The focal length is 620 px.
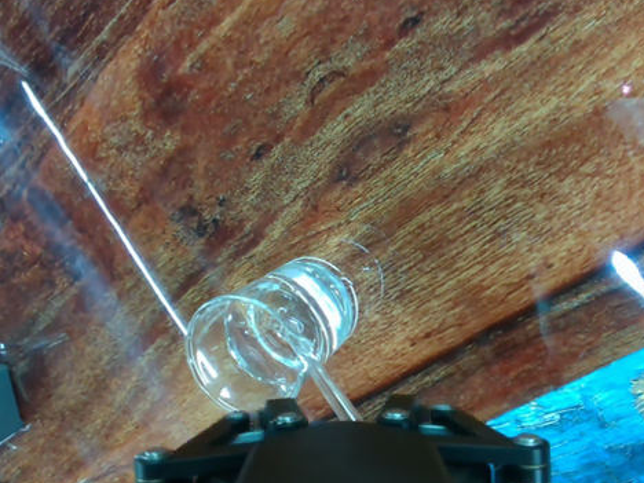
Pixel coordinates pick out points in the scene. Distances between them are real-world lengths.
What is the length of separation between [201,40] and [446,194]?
0.742 ft

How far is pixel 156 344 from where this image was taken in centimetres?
58.0

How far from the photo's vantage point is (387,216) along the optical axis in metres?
0.465

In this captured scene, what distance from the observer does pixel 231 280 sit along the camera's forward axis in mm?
532

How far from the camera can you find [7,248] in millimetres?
625

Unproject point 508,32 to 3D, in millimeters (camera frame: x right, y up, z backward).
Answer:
(122, 136, -404)

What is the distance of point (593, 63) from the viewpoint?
38.8 centimetres

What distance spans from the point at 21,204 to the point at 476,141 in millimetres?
432

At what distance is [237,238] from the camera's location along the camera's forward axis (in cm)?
52.1

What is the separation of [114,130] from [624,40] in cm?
40.0

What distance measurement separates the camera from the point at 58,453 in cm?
66.7

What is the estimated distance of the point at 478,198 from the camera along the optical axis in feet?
1.428

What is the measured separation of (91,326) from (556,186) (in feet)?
1.446

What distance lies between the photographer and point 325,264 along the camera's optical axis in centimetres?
49.4

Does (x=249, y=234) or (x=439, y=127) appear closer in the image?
(x=439, y=127)

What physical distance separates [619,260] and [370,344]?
0.194 m

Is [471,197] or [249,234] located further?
[249,234]

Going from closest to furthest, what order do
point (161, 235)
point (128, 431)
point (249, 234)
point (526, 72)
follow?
point (526, 72) < point (249, 234) < point (161, 235) < point (128, 431)

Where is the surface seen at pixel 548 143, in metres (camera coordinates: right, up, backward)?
(0.150, 0.065, -0.409)

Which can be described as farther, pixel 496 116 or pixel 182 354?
pixel 182 354

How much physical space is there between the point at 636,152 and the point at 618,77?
4.8 cm

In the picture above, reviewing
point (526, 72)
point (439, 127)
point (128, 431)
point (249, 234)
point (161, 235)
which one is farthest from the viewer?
point (128, 431)

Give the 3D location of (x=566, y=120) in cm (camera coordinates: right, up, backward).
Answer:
(15.9, 7.9, -40.2)
